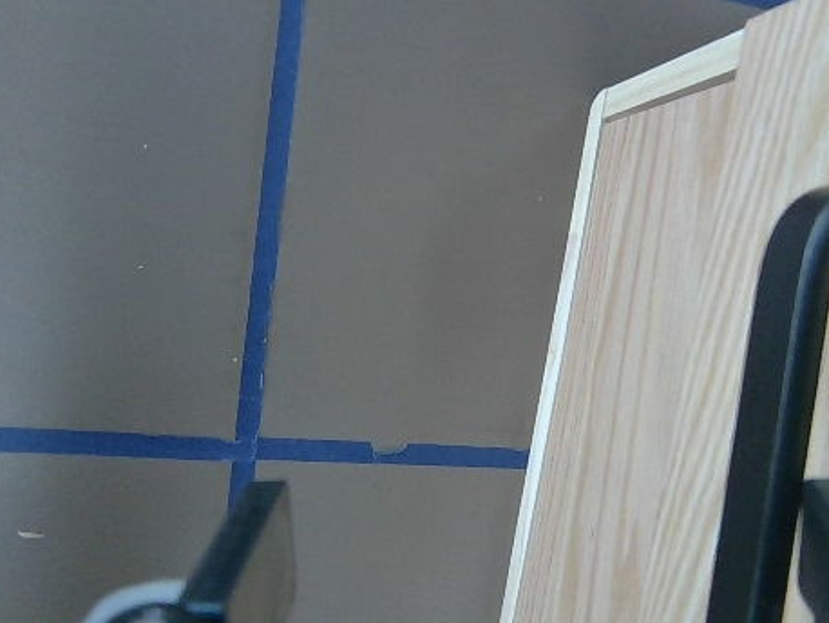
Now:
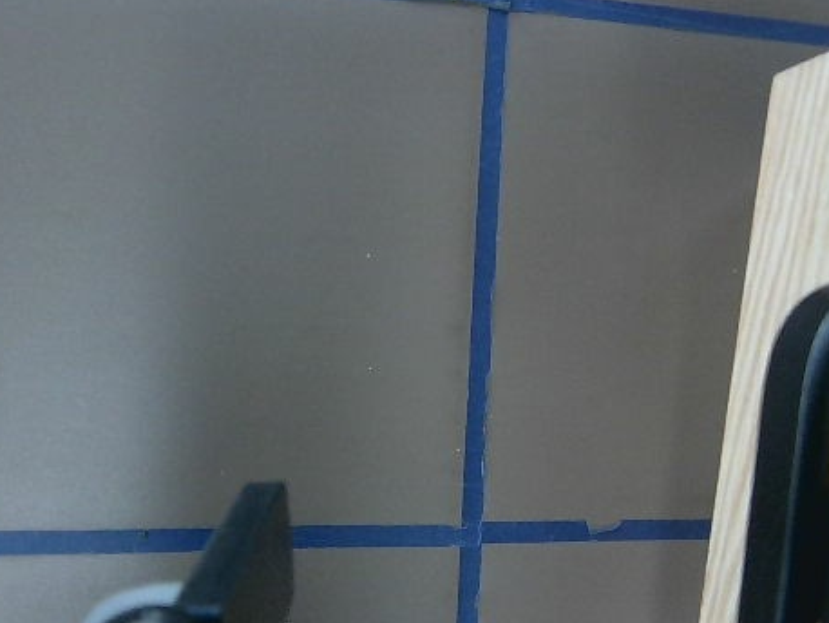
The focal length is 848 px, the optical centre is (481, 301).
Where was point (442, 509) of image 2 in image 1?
[214, 421]
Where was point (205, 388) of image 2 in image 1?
out of view
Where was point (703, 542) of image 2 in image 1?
[492, 470]
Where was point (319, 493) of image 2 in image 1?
[77, 396]
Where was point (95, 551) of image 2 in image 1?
out of view
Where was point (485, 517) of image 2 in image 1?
[262, 432]
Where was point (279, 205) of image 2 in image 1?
[47, 83]
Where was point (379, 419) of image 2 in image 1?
[149, 321]
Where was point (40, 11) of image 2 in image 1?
out of view
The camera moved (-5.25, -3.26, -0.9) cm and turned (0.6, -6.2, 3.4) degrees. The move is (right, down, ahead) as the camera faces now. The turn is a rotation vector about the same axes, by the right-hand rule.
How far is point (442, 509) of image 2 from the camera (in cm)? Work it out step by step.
In image 1: (214, 421)
Lens distortion: small
Corrected for the turn = (214, 421) rotated by (-0.6, 6.2, -3.4) degrees = (319, 439)
Disparity in x = 319 - 442 = -123 px
Pixels from centre = 319 - 481 = -162 px
Depth = (focal length * move right - pixels from centre * move ahead) / disparity = (848 * (-5.25) - (-162) * (-0.9)) / (-123) = (-4452 - 145.8) / (-123) = -4597.8 / (-123) = 37.4 cm
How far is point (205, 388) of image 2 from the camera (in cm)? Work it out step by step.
In image 1: out of view, so can't triangulate
Estimated depth ≈ 35.6 cm
